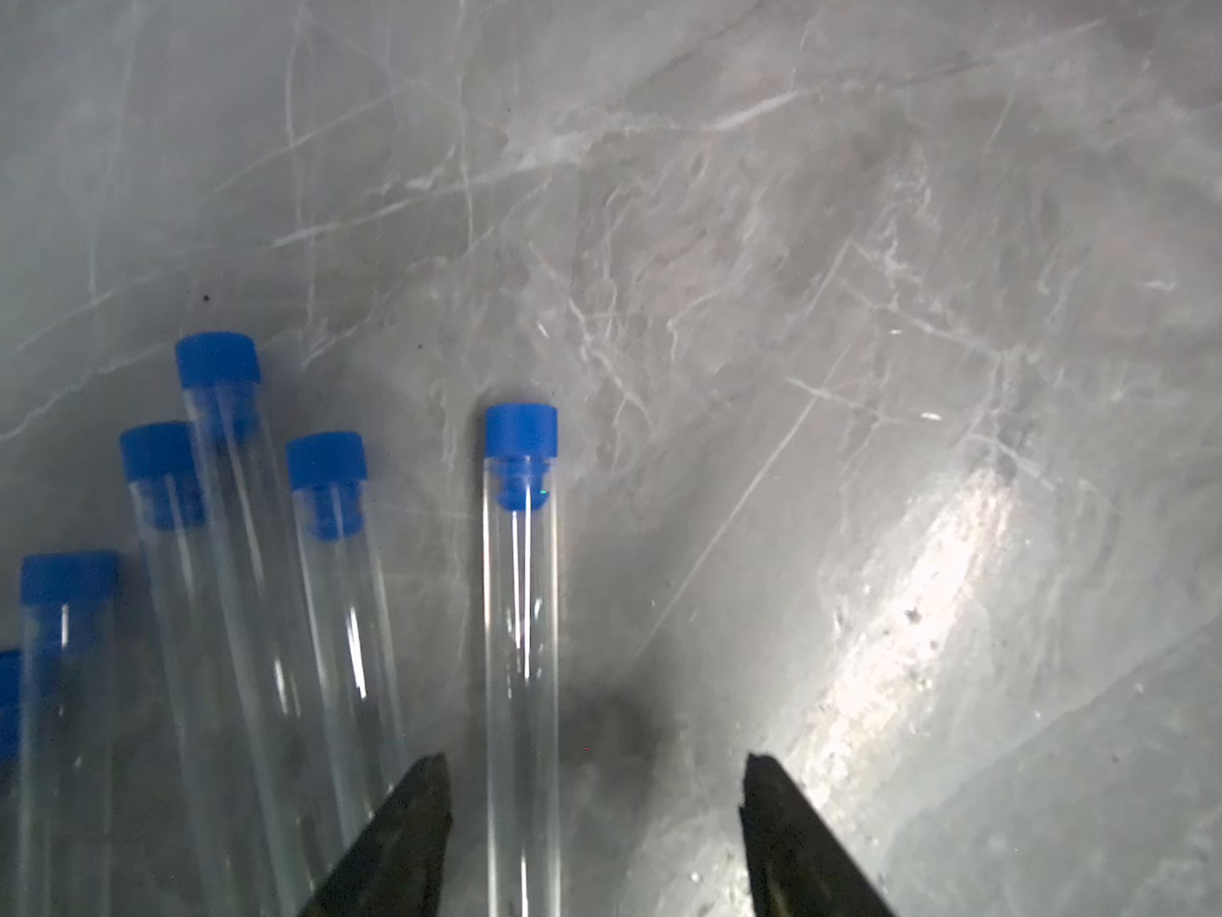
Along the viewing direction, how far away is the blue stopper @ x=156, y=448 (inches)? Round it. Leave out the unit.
5
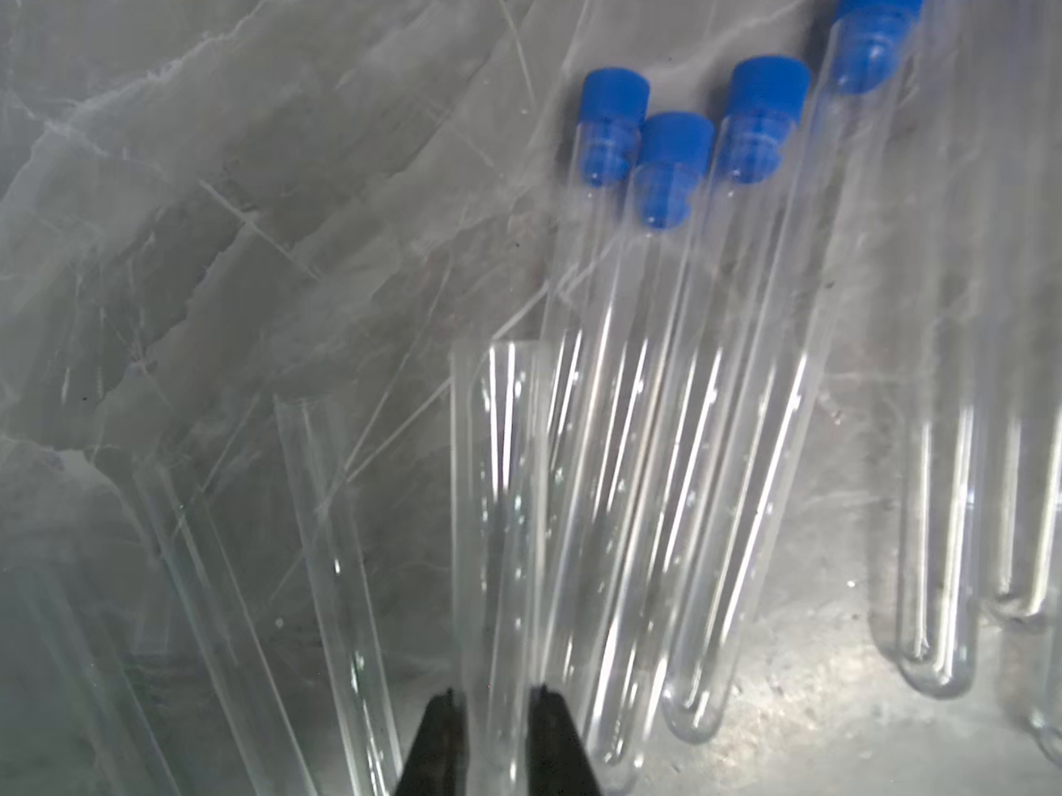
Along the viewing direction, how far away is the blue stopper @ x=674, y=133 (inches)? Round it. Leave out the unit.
5
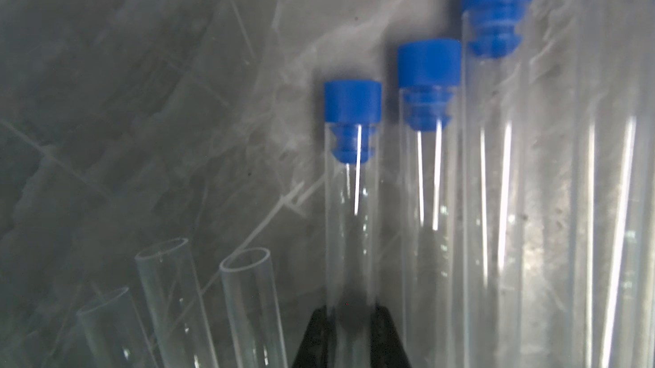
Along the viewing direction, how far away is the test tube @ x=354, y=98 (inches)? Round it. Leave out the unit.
3
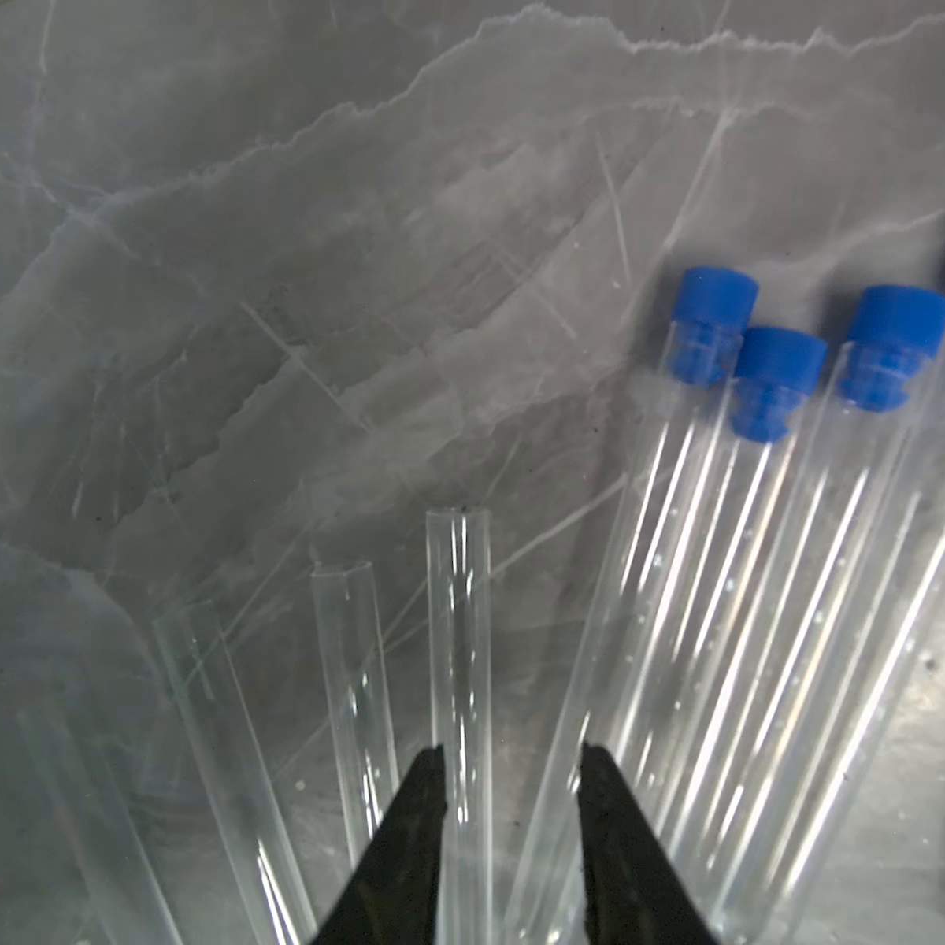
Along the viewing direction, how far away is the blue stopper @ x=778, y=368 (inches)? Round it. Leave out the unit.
4
